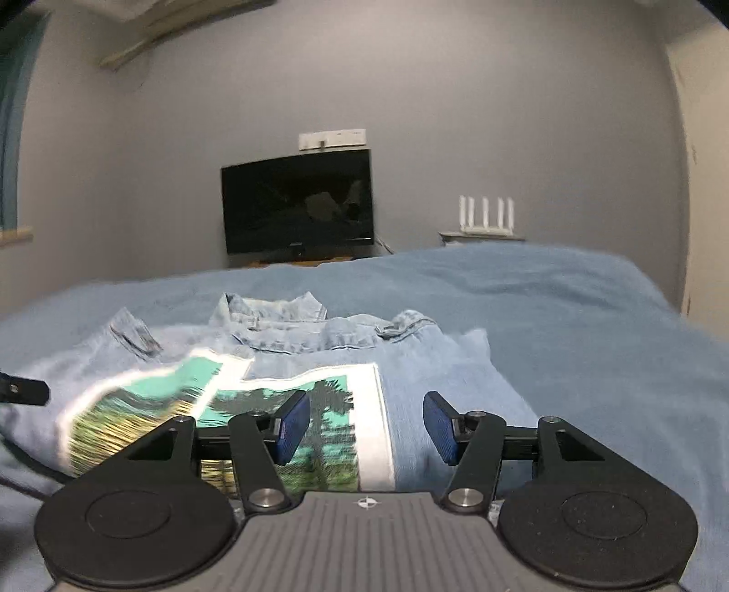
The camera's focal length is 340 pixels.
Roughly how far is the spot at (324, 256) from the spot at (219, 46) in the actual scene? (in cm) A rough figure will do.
I'd say 153 cm.

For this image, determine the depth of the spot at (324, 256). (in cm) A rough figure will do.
Maybe 165 cm.

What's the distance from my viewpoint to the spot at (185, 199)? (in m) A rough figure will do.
The camera is 1.65 m from the spot at (185, 199).

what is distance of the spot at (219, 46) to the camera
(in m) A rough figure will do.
1.41 m from the camera.

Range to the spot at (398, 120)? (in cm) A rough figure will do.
The camera is 150 cm from the spot at (398, 120).

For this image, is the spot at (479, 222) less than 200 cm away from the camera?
yes

